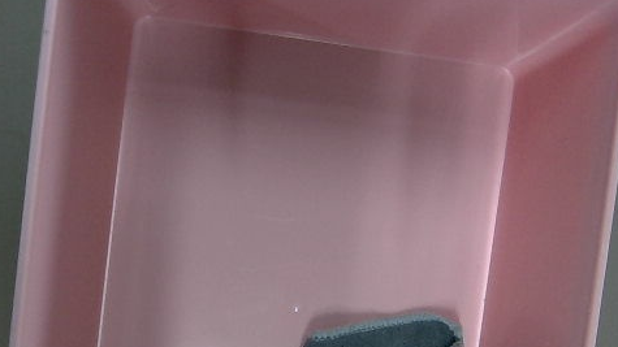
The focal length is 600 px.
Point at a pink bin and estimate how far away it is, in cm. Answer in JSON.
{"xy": [294, 138], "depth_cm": 34.8}
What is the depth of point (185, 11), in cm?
32.8
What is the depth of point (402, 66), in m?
0.350
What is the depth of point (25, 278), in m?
0.244
